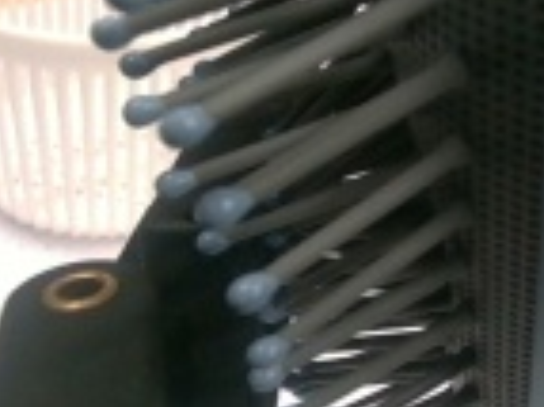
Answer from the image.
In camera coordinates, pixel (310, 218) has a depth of 8 cm.
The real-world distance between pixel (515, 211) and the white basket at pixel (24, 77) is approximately 23 cm.
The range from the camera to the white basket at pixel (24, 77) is 27 cm.
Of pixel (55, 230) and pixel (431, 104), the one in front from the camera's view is pixel (431, 104).
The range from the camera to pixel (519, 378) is 8 cm.
